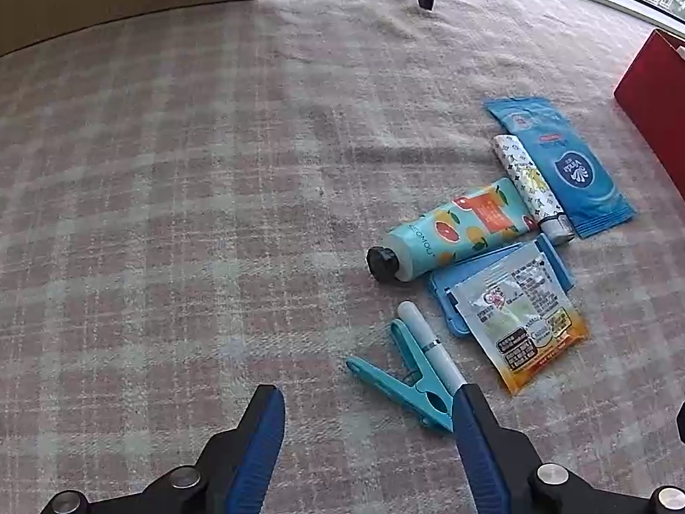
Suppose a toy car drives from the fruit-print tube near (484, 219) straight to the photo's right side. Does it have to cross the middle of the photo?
No.
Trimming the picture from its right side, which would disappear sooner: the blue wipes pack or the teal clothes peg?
The blue wipes pack.
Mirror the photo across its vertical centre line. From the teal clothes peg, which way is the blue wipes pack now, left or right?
Left.
